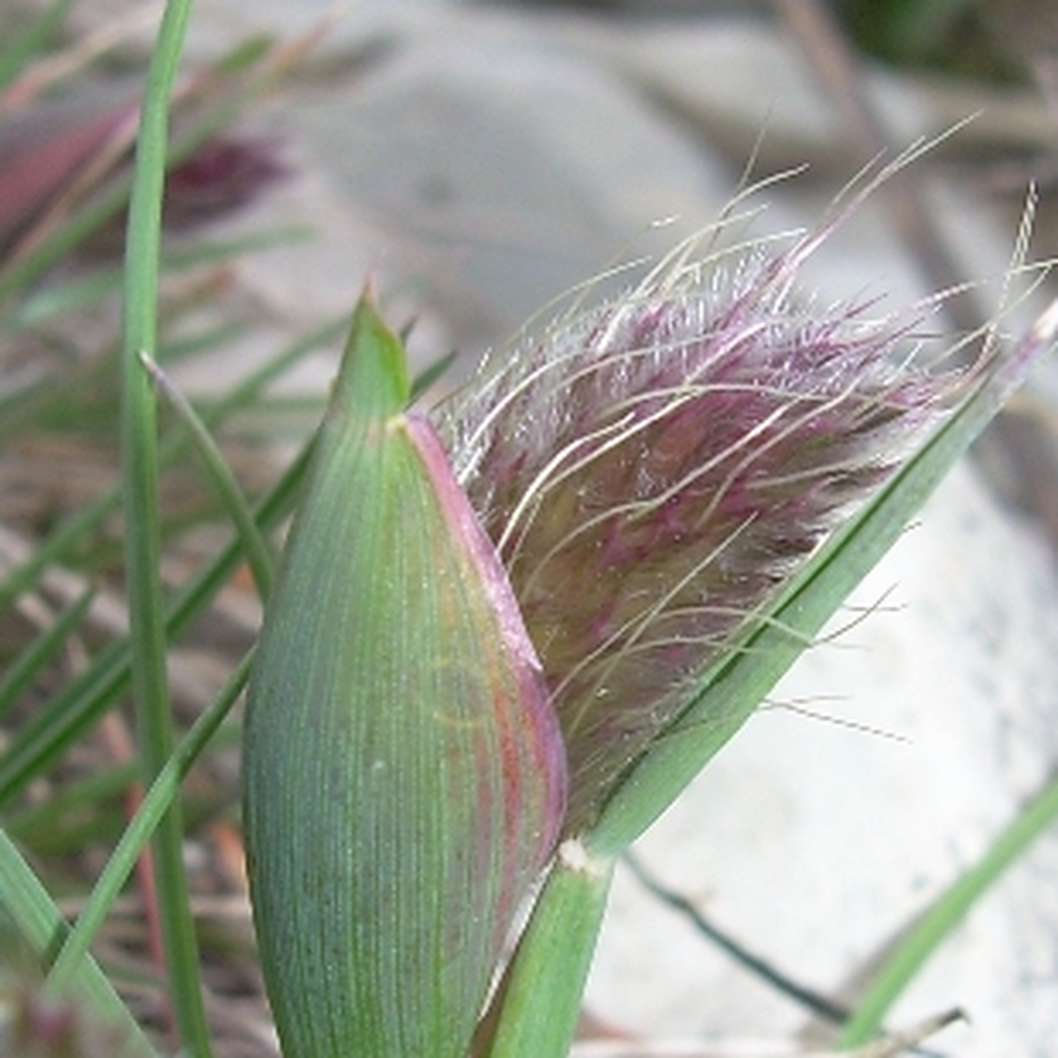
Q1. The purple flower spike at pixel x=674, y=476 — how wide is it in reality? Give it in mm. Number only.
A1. 11

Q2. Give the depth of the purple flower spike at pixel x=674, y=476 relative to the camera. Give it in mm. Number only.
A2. 82

